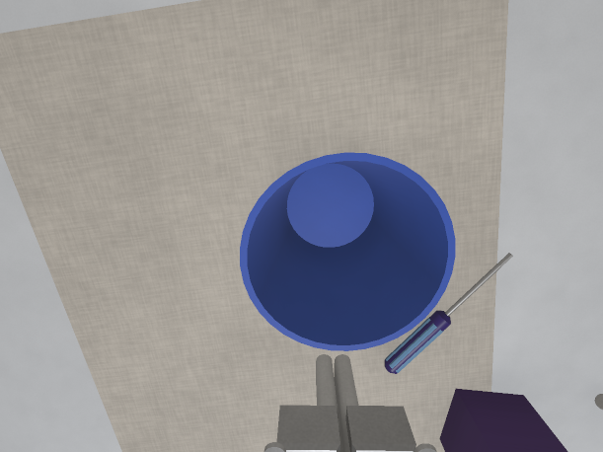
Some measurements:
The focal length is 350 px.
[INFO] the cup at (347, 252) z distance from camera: 220 mm.
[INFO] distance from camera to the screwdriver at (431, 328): 239 mm.
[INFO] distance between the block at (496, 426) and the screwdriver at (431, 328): 81 mm.
